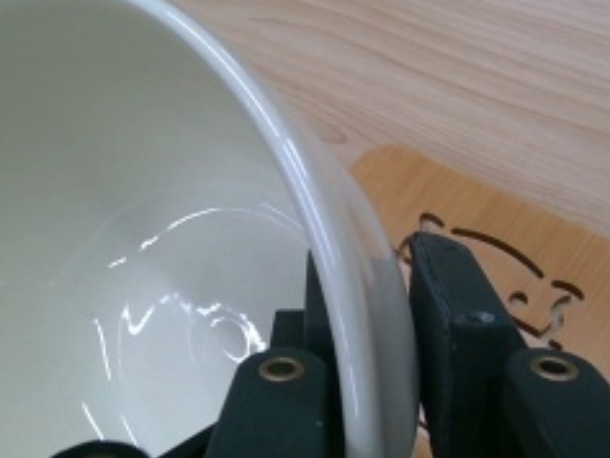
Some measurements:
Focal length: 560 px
1. How much further away from here is the coaster located at (595, 299) than point (302, 405)? (Unit: millimetres) Roughly is fine. Number only.
105
2. How far off is point (482, 65) from whoever took this picture? (Unit: millimetres) Roughly is fine. Number only.
246
3. distance from camera to point (310, 428)? (Unit: millimetres) Roughly is fine. Number only.
62
